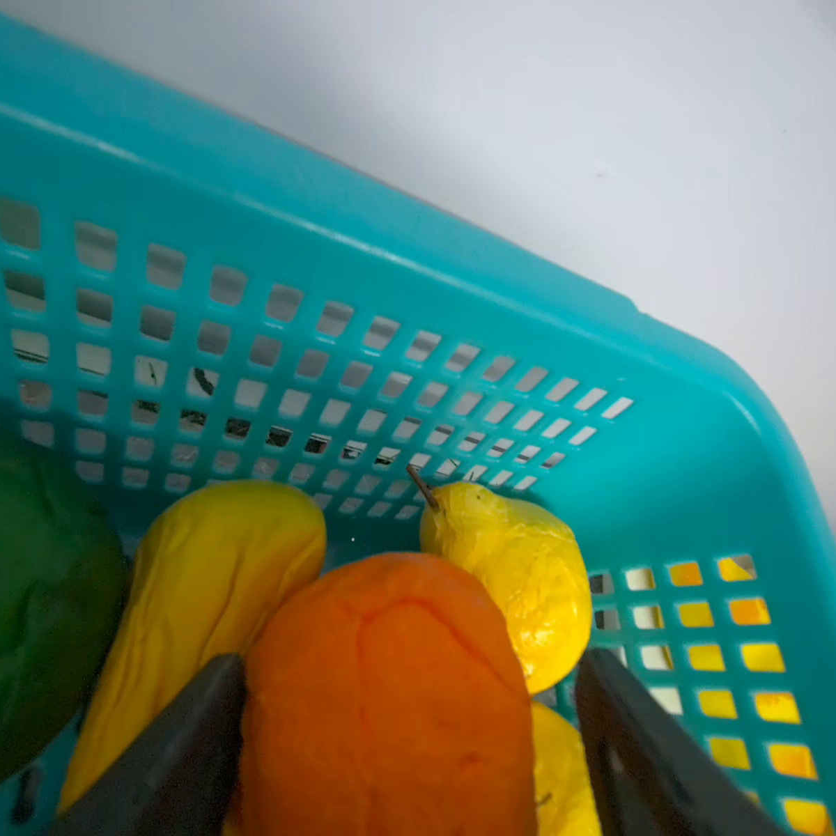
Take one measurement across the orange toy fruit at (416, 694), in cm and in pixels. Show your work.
True size: about 4.5 cm
Endpoints: (249, 694), (528, 694)
Size in the image = 528 - 249 = 279 px
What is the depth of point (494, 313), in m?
0.099
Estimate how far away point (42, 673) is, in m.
0.084
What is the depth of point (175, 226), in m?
0.079
